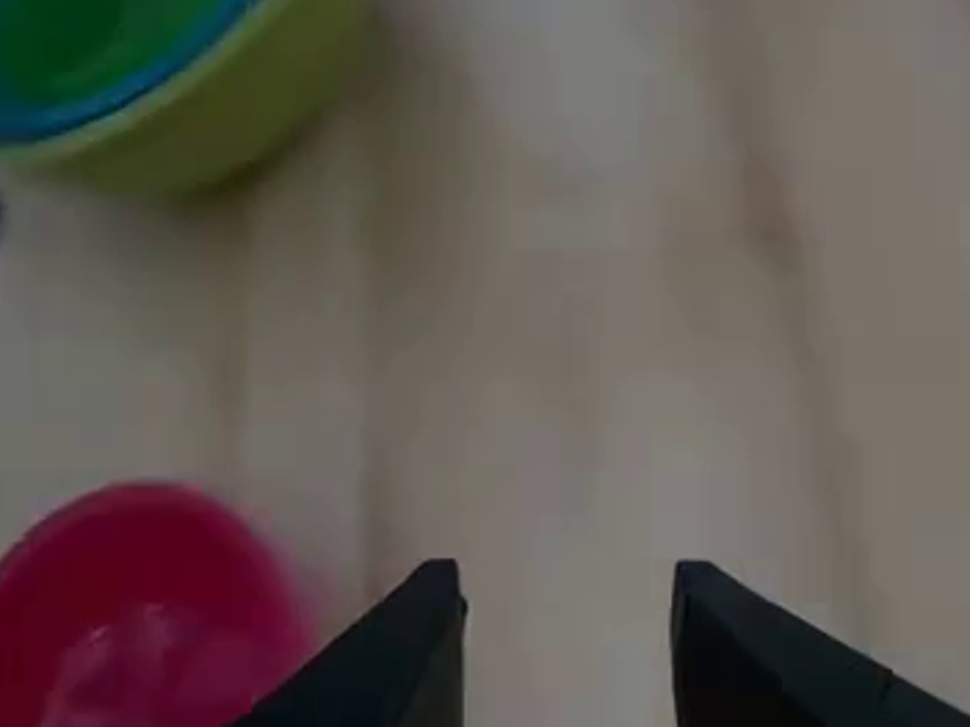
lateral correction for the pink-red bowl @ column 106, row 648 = left
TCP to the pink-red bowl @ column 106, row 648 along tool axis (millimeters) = 129
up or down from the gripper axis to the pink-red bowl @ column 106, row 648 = down
